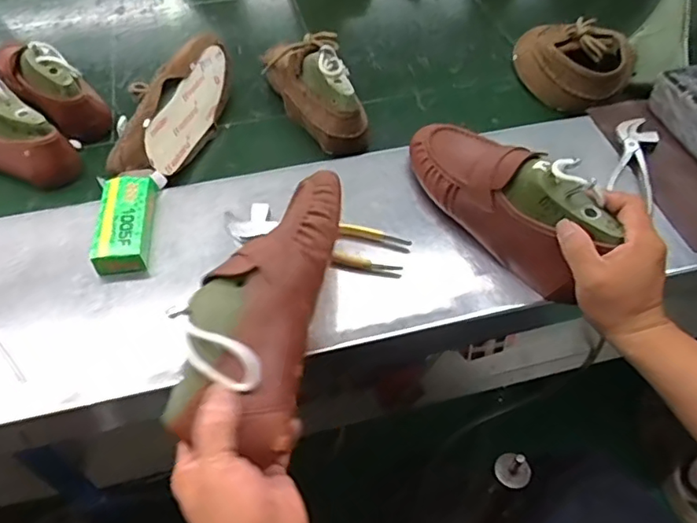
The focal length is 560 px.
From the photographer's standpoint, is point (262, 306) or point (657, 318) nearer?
point (262, 306)

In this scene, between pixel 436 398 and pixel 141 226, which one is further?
pixel 436 398

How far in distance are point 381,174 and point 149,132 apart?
0.275 meters

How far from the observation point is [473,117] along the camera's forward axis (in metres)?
0.788

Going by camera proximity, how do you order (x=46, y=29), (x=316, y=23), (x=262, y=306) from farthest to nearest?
(x=316, y=23)
(x=46, y=29)
(x=262, y=306)

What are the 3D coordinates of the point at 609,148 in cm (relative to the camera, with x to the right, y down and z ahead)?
(31.0, -13.5, 67.1)

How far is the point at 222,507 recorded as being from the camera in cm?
35.3

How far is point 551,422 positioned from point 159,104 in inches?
36.24

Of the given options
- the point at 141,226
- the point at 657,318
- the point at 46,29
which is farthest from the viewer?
the point at 46,29

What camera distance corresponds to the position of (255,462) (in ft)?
1.263

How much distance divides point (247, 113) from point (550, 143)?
408 mm

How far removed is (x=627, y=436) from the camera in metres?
1.091

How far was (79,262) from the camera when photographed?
1.886 ft

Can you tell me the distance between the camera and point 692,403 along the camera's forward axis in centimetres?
44.0

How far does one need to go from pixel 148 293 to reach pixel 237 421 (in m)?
0.226

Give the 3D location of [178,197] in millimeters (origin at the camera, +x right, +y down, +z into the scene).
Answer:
(-189, -72, 623)

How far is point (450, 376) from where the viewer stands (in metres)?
0.915

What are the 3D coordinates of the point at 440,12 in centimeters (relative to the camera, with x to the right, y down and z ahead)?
(17.4, -47.1, 105.7)

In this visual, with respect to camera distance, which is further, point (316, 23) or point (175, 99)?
point (316, 23)

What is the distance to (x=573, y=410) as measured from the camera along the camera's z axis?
108.8 centimetres

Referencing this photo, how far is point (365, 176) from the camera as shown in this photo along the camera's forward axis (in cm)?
66.5

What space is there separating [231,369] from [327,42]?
1.609 ft

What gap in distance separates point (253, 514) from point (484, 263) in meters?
0.337
